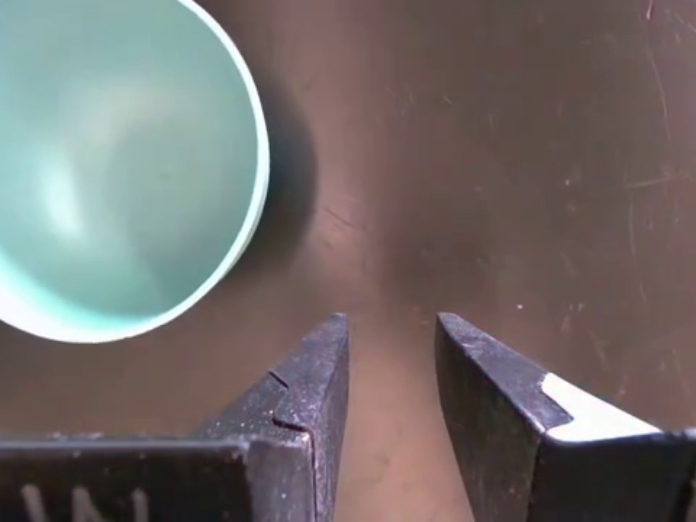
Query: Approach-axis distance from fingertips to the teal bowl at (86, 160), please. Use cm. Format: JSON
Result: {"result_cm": 15.8}
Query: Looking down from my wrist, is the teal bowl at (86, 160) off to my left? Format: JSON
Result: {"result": true}
